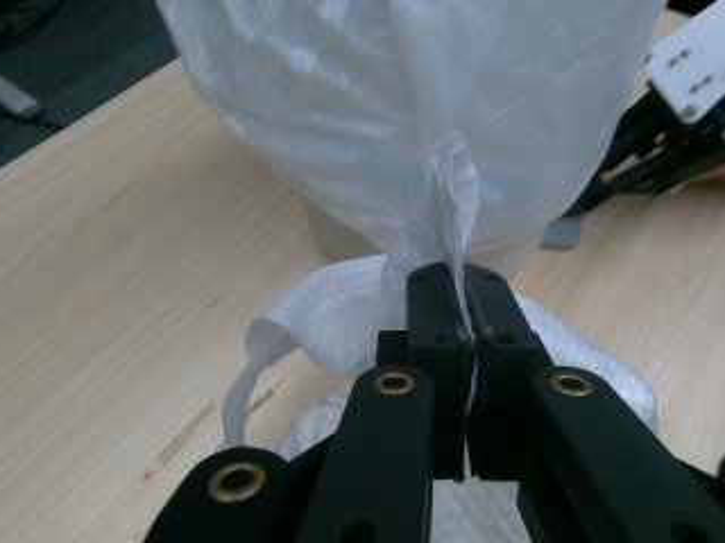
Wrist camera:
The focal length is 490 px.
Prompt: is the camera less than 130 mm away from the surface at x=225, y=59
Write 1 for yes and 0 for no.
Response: 0

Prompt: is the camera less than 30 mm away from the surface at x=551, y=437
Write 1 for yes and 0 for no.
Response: 0

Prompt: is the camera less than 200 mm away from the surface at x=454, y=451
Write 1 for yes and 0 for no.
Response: 1

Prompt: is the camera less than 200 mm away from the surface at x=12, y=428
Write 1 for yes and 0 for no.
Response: 0

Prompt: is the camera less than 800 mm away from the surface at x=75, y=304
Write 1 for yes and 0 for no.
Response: 1

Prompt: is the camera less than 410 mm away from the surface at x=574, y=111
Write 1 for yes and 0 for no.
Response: 1

